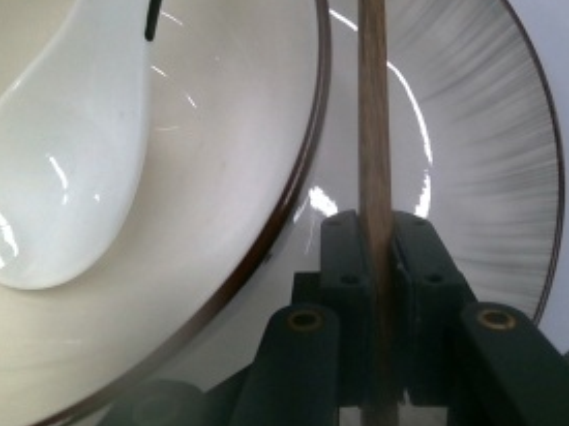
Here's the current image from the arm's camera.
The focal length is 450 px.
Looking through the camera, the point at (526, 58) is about 11.2 centimetres away.
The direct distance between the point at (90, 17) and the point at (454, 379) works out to 9.6 centimetres.
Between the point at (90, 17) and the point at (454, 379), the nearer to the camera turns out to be the point at (454, 379).
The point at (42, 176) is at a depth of 10.6 centimetres.
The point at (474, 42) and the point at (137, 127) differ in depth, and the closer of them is the point at (137, 127).
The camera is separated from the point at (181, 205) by 11.1 centimetres.
